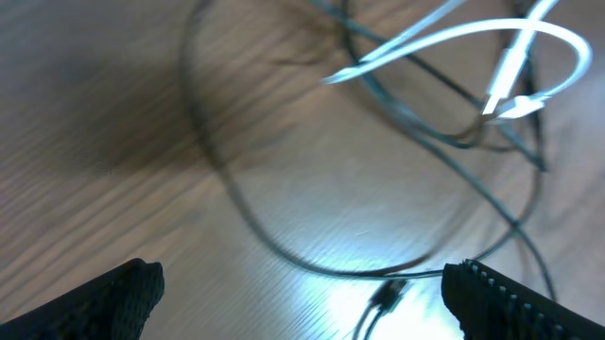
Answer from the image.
| the point at column 425, row 23 camera depth (centimetres) | 28 |
| distance camera to the point at column 462, row 245 (centimetres) | 27 |
| Distance (the point at column 375, row 25, the point at column 203, row 155) (centimetres) | 18 |
| the point at column 433, row 308 z-depth (centimetres) | 26 |
| range to the point at column 215, row 263 (centimetres) | 24 |
